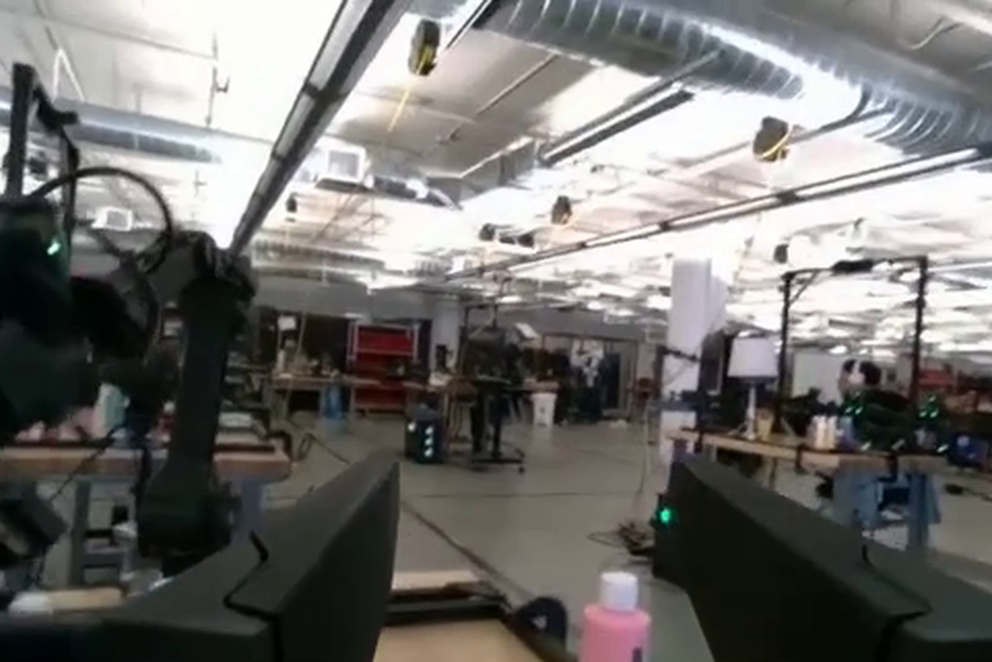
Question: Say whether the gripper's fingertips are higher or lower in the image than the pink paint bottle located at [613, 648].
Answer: higher

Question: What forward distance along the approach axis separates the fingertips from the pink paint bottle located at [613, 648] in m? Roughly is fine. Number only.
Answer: 0.28

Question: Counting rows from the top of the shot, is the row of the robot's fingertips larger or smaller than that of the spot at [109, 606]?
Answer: smaller

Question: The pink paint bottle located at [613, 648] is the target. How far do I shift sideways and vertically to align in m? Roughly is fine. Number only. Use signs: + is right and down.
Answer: +0.08, +0.30

